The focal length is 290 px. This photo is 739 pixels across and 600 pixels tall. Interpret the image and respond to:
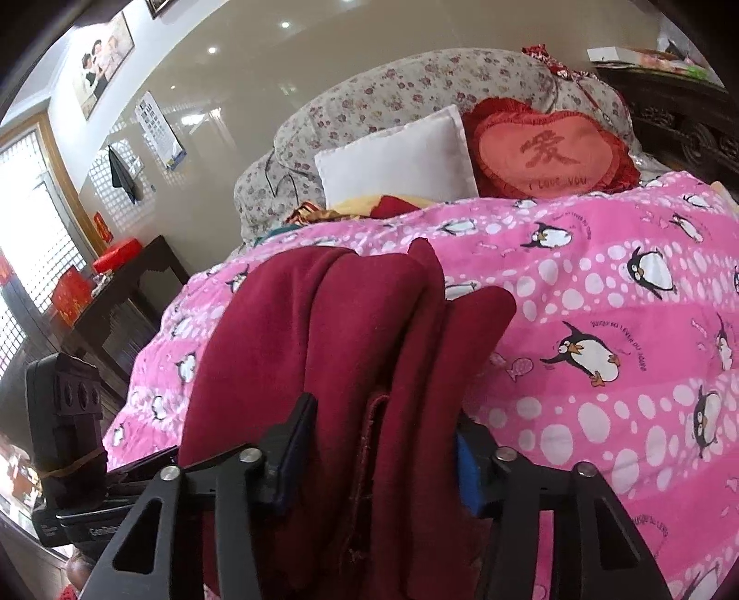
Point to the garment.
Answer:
[333, 333]

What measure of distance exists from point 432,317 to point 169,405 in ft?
1.119

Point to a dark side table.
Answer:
(125, 286)

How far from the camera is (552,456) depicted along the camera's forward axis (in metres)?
0.102

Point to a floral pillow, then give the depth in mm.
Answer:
(416, 88), 540 mm

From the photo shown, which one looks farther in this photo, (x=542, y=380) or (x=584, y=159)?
(x=584, y=159)

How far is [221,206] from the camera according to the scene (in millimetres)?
1193

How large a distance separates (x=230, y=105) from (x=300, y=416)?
1.334 meters

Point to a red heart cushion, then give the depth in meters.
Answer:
[550,153], 0.431 meters

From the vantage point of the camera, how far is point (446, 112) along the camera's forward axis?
525 mm

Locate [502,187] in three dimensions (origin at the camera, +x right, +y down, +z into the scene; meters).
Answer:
(0.292, -0.317, 0.536)

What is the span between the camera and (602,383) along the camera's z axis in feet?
0.388

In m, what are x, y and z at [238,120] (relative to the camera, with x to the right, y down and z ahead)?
(-0.561, -0.876, 0.865)

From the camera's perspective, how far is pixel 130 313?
5.735ft

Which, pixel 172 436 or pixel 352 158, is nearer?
pixel 172 436

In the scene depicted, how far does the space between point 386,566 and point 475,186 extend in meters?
0.668

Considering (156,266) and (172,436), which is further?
(156,266)

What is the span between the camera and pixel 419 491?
0.086 metres

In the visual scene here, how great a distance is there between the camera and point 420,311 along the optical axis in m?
0.118

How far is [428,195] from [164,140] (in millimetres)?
1425

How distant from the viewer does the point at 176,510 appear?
4.8 cm

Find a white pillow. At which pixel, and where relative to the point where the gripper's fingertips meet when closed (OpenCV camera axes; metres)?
(397,162), offset (0.057, -0.411, 0.435)
